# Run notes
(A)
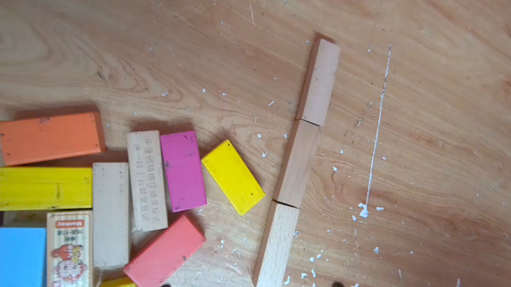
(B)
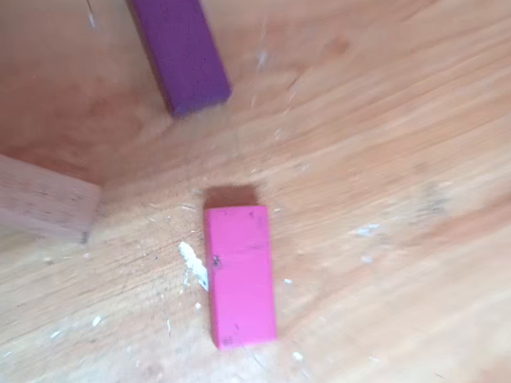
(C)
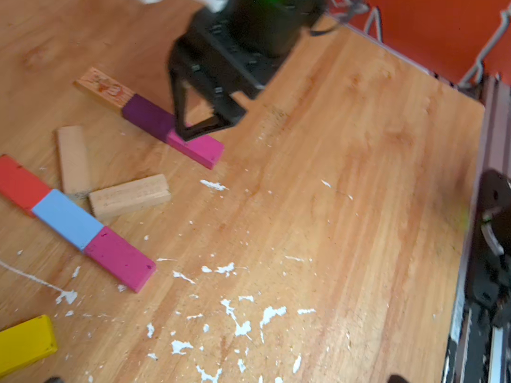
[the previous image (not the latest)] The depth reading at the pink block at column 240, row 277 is 21.2 cm.
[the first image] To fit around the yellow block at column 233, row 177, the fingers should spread 2.9 cm.
